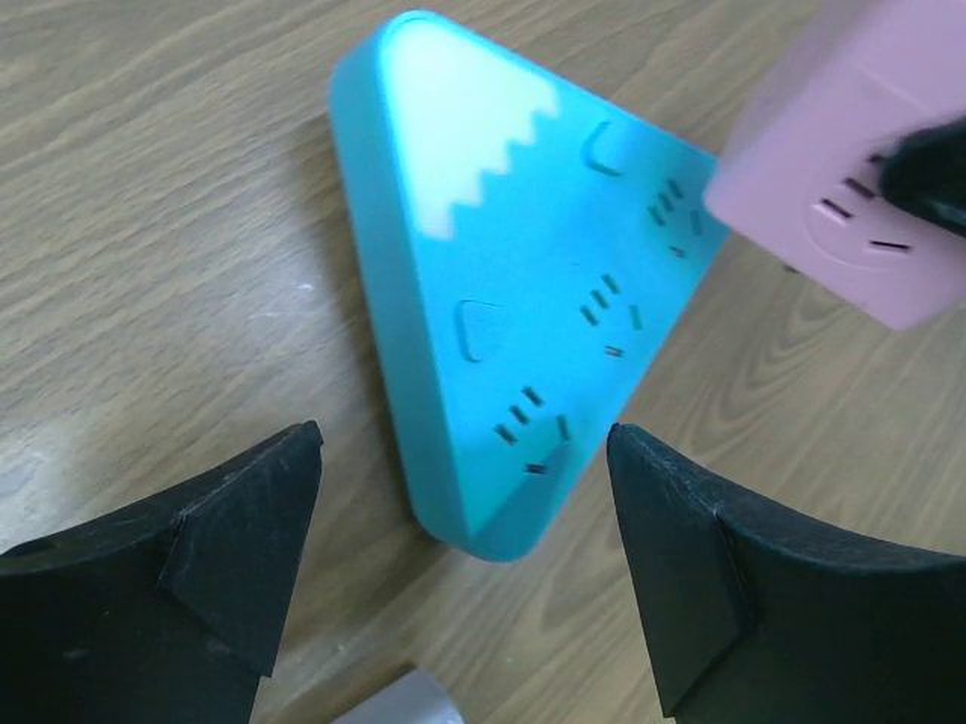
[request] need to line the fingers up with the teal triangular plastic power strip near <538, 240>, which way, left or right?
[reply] right
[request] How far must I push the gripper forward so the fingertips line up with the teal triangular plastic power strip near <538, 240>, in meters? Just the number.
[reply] 0.041
